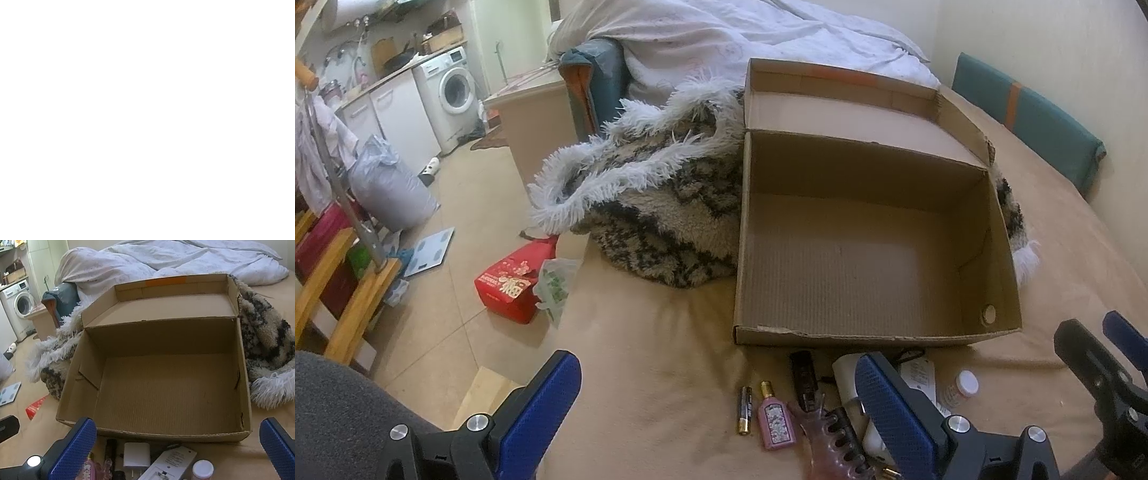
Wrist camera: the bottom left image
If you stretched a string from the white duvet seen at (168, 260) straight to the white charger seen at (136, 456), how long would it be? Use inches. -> 48 in
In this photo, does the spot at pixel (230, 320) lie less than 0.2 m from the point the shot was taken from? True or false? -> false
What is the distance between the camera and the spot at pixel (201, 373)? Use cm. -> 36 cm
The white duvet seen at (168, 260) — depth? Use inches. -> 46 in
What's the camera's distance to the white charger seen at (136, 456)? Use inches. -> 11 in
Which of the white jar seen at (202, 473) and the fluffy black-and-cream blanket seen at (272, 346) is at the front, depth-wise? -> the white jar
